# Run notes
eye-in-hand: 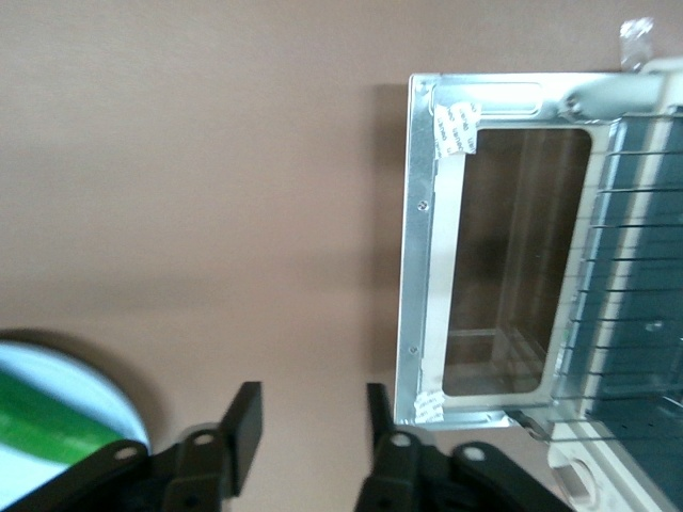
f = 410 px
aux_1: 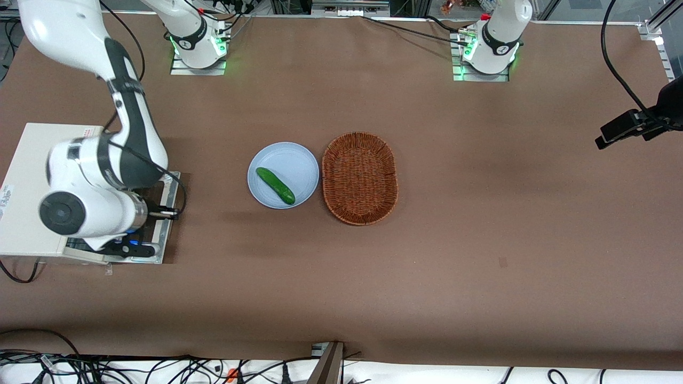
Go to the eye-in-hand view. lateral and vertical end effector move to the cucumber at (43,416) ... Left by 0.242 m / down by 0.102 m.
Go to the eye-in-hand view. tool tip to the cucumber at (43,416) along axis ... 0.169 m.
